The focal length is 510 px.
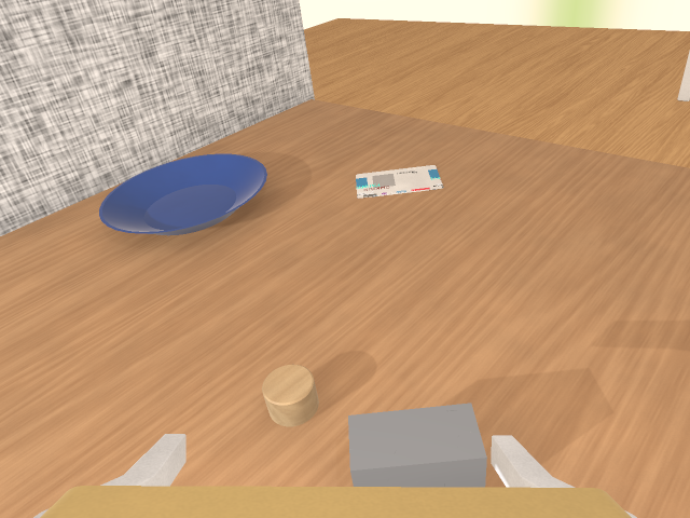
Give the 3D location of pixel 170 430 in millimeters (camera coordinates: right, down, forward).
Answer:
(-103, 101, 300)

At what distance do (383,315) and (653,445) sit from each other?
0.17 m

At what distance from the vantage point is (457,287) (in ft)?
1.23

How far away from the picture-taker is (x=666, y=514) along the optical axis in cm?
22.8

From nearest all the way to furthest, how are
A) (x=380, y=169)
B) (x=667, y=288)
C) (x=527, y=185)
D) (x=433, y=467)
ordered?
(x=433, y=467) → (x=667, y=288) → (x=527, y=185) → (x=380, y=169)

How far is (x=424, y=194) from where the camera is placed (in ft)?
1.62

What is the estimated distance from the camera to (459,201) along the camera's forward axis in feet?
1.56

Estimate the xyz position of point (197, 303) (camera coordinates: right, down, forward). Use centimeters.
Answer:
(-11.5, 3.5, 39.7)

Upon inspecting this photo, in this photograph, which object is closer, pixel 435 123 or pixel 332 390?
pixel 332 390

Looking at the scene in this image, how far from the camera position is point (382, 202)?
0.49 meters

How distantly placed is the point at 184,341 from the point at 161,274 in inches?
3.85

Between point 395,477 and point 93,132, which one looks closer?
point 395,477

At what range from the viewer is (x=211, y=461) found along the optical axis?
0.28m

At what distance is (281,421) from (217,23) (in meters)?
0.54

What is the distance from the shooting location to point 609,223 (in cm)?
41.6

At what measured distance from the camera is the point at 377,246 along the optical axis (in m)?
0.43

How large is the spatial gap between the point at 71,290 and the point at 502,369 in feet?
1.17
